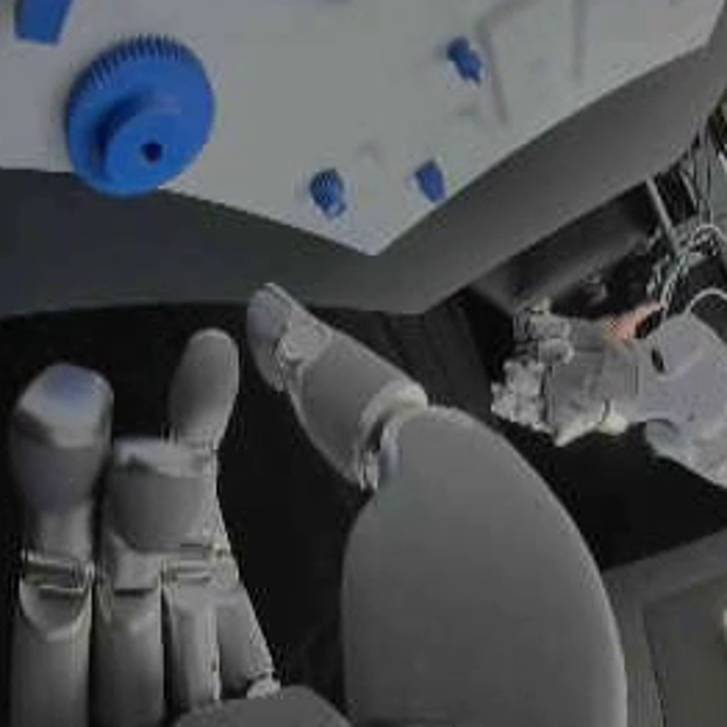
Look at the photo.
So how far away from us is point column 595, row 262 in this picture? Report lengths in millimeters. 1399 millimeters
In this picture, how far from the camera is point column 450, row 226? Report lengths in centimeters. 46.1 centimeters
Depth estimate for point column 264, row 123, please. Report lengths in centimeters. 17.9 centimeters
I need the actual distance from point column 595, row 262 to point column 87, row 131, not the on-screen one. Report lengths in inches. 66.0 inches
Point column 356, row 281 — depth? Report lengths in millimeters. 477 millimeters
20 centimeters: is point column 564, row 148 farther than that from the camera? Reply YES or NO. YES
